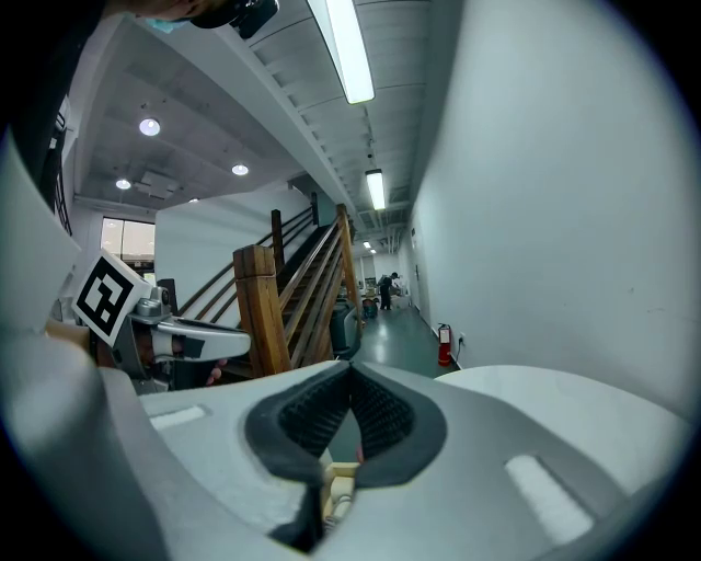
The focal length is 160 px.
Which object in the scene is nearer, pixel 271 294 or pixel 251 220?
pixel 271 294

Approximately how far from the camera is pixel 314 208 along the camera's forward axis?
500.8 cm

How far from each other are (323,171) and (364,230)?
3018mm

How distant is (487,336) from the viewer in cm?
87.7

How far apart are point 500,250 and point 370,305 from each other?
386.2cm

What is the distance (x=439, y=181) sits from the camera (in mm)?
1369

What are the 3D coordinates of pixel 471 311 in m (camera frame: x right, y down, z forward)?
(0.957, 0.233, 1.124)

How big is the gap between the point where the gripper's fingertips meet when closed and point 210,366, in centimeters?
16.8

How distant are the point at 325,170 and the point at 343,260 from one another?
1509mm

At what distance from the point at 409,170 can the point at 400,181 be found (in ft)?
1.218

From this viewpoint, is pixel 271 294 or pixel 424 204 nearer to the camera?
pixel 271 294

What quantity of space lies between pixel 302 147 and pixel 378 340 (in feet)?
9.754

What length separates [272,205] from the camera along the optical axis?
3.324 m

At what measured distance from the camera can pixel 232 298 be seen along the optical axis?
6.896 feet

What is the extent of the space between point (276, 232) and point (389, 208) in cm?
256.5

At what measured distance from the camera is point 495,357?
76.5cm

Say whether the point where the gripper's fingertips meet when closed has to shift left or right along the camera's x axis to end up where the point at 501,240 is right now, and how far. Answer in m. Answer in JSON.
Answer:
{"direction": "right", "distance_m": 0.789}

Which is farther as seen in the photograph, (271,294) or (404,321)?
(404,321)

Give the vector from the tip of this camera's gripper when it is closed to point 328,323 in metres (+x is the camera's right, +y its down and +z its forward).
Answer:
(-0.261, 0.447, 1.834)

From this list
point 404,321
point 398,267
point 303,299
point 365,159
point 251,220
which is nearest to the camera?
point 303,299

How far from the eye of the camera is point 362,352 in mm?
2411

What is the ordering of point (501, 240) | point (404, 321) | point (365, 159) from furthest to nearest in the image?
1. point (404, 321)
2. point (365, 159)
3. point (501, 240)

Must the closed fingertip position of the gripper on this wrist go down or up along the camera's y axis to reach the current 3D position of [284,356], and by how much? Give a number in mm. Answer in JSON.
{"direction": "down", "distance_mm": 369}

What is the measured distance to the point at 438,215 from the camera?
162.3 centimetres

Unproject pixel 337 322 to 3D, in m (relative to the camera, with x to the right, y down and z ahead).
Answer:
(-0.164, 0.535, 2.139)

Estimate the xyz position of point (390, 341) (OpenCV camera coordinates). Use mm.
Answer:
(679, 1000, 2663)

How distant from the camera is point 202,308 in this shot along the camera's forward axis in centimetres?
164.3
